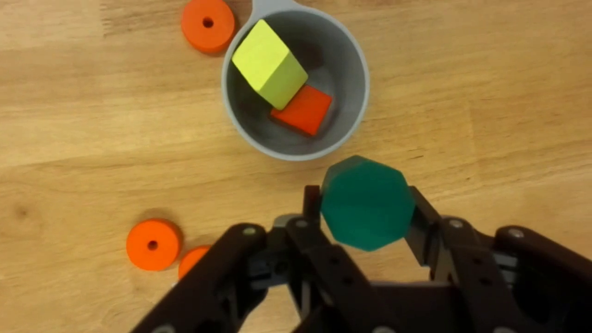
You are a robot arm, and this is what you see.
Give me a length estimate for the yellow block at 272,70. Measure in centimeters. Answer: 4.5 centimeters.
